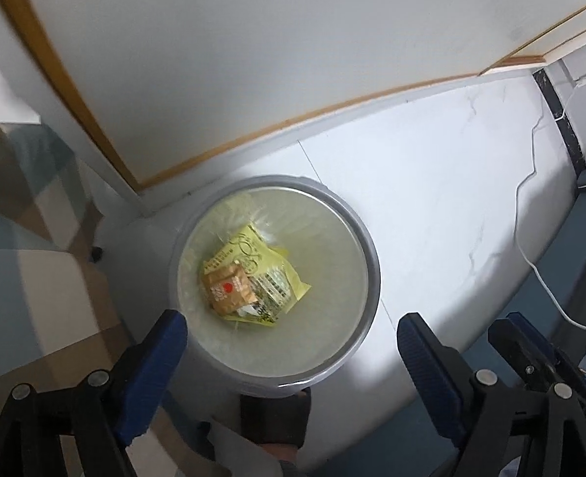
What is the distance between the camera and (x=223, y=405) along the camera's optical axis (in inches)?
17.88

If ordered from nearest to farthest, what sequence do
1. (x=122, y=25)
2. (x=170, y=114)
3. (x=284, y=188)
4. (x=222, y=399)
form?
(x=122, y=25)
(x=170, y=114)
(x=284, y=188)
(x=222, y=399)

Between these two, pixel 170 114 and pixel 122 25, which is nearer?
pixel 122 25

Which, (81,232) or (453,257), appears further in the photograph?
(453,257)

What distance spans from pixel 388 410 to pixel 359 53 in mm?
602

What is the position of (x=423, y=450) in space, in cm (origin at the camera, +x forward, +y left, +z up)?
(37.1, -21.4, -34.4)

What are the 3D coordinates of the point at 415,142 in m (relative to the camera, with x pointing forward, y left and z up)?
(0.598, -0.268, 0.209)

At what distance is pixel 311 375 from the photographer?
0.25 metres

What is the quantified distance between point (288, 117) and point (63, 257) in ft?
1.05

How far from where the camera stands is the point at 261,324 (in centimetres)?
40.9

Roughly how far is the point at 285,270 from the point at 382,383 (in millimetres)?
324

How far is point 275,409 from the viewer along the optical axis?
0.43m

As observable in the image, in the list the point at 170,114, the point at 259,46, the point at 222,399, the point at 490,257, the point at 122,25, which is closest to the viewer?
the point at 122,25

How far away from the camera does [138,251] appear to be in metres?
0.42

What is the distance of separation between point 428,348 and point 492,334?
0.12 metres

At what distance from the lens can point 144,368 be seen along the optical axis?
7.5 cm

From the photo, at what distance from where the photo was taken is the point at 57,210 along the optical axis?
20.0 cm

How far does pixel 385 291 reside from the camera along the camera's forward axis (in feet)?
1.79

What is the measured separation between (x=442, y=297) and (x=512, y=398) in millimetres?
583

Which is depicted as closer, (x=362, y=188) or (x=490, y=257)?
(x=362, y=188)

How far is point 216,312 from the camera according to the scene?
38.9 cm

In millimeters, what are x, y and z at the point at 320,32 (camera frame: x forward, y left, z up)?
(208, -24, 171)

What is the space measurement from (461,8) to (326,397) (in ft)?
2.04
